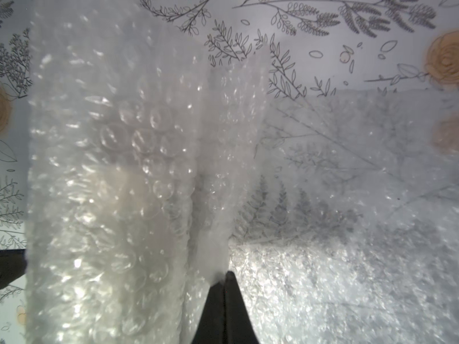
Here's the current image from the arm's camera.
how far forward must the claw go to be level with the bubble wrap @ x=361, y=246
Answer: ~2.8 centimeters.
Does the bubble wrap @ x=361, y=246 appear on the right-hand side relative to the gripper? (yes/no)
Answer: Yes.
